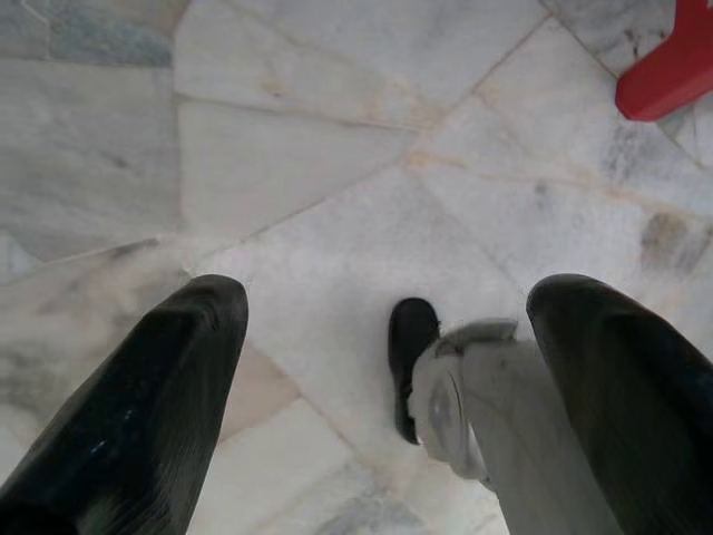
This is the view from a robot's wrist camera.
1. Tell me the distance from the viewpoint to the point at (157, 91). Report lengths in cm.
62.6 centimeters
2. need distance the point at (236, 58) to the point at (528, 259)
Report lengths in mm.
501 millimeters
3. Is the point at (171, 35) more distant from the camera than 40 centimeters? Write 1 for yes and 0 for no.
1
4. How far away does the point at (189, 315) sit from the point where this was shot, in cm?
7.3 centimeters
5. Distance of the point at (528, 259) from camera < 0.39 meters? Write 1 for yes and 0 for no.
0
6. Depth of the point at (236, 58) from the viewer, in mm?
630 millimeters
